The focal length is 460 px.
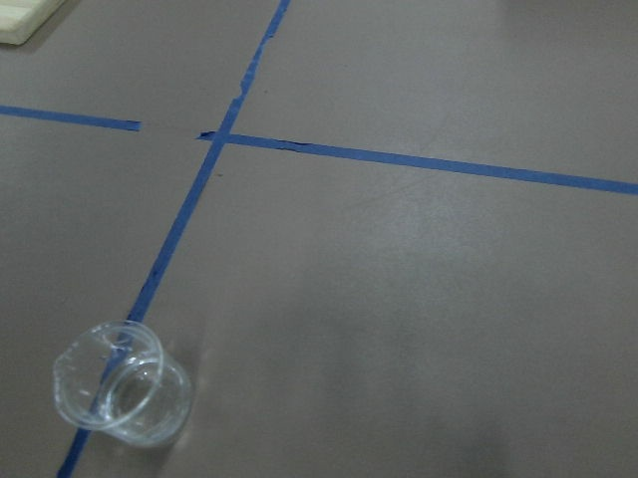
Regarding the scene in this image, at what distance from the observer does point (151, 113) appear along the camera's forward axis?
388 millimetres

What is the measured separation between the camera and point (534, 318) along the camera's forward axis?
27.6 centimetres

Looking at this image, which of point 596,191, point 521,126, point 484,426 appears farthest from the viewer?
point 521,126

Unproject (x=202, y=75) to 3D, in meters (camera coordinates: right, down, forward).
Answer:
(-0.105, -0.145, 0.411)

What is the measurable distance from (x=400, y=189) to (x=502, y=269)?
3.50 inches

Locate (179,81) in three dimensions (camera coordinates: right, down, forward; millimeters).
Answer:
(-124, -139, 408)

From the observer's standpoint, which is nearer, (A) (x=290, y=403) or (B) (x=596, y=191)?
(A) (x=290, y=403)

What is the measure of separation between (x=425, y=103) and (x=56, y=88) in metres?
0.33

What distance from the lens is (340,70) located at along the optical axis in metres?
0.41

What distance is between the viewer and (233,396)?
0.26 metres

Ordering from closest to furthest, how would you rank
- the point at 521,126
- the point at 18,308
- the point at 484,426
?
the point at 484,426, the point at 18,308, the point at 521,126

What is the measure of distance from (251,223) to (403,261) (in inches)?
4.23

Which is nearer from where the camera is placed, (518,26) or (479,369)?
(479,369)

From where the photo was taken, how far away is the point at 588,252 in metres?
0.30

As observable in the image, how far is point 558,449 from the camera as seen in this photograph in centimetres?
23.7

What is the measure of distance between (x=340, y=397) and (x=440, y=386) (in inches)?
2.20

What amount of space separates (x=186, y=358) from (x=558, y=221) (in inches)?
10.09

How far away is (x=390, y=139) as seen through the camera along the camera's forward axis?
1.175 ft

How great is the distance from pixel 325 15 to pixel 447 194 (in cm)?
24.0

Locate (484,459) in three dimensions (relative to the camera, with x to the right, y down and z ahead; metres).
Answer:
(0.085, 0.115, 0.237)

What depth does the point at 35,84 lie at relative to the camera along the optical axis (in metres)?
0.42

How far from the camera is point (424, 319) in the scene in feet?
0.91

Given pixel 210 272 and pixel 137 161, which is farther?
pixel 137 161
